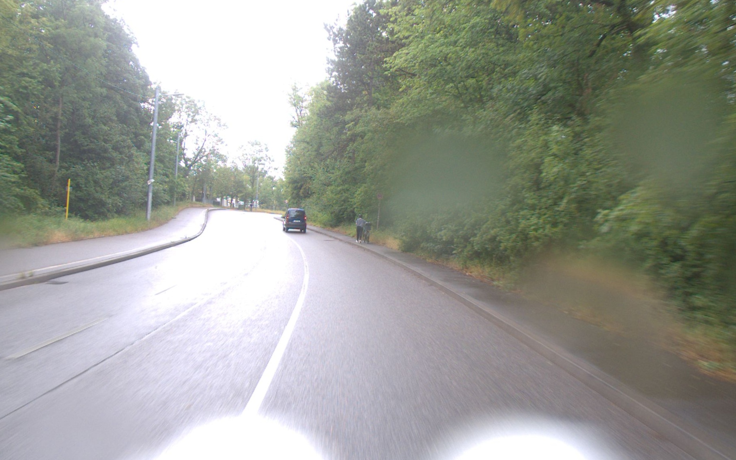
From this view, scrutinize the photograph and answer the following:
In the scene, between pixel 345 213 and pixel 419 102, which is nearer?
pixel 419 102

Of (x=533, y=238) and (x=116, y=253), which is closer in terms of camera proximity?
(x=533, y=238)

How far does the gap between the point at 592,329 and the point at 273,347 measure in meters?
4.24

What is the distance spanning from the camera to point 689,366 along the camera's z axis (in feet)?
21.3

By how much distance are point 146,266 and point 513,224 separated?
11.3 metres

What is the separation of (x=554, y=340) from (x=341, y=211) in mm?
48268

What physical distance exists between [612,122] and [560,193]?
2422 mm

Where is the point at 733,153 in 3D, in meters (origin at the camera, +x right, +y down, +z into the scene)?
(3.07, -0.61, 5.42)

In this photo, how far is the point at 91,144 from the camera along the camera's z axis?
132ft

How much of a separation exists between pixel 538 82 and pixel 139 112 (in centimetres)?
5577

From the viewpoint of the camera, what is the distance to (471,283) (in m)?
15.0

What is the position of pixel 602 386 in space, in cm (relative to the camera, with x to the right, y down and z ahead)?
(223, 142, 617)

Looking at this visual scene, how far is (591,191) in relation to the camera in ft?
37.4

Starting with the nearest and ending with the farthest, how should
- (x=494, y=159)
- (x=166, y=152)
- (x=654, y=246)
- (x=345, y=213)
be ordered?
(x=654, y=246) → (x=494, y=159) → (x=345, y=213) → (x=166, y=152)

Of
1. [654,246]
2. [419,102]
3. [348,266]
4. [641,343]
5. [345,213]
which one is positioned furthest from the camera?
[345,213]

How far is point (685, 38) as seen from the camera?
22.0 ft

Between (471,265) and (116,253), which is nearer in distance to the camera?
(471,265)

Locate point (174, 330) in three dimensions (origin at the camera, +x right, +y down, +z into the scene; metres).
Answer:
(-2.76, 1.35, 9.28)

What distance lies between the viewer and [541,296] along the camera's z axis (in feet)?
40.4

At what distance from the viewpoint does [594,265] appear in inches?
401

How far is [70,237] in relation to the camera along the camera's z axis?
25064mm

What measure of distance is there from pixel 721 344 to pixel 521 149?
9.19 m

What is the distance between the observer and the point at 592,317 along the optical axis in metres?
9.84
